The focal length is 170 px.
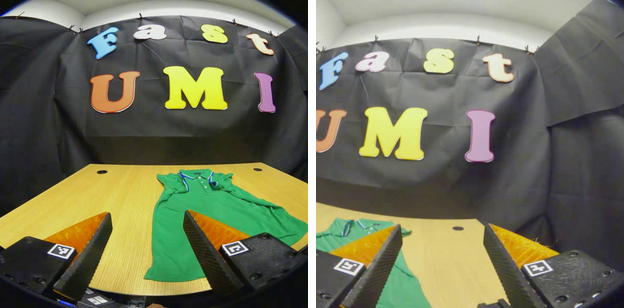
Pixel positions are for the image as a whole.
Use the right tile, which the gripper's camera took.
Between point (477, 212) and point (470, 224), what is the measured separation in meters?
0.107

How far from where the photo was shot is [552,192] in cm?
79.9

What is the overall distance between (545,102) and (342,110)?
1.249 m

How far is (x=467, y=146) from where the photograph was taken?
0.836 m

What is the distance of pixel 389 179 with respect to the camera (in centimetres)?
74.6

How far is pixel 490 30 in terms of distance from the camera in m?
1.087

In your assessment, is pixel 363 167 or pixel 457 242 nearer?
pixel 457 242

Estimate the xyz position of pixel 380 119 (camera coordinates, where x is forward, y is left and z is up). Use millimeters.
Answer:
(791, 477, 215)

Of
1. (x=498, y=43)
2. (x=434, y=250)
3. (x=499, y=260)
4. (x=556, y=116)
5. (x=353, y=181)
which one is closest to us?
(x=499, y=260)

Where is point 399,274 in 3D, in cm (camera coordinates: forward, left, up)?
(30.5, 17.0, -36.5)

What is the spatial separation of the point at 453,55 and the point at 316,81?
3.444 feet

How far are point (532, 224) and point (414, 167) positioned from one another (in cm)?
73.9

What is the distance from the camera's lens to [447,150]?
0.822 meters

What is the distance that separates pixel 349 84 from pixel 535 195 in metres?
1.367

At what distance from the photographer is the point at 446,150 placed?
0.821 metres

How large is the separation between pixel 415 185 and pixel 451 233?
0.321 m

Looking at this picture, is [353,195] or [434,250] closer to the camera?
[434,250]

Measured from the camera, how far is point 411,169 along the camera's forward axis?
2.569 feet

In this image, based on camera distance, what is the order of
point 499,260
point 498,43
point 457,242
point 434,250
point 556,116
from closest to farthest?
1. point 499,260
2. point 434,250
3. point 457,242
4. point 556,116
5. point 498,43

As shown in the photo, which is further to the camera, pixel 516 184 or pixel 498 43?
pixel 498 43

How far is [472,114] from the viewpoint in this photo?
840 mm

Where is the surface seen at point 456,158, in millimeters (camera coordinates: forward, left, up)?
(823, 65, -28)

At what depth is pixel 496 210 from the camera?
2.813 ft
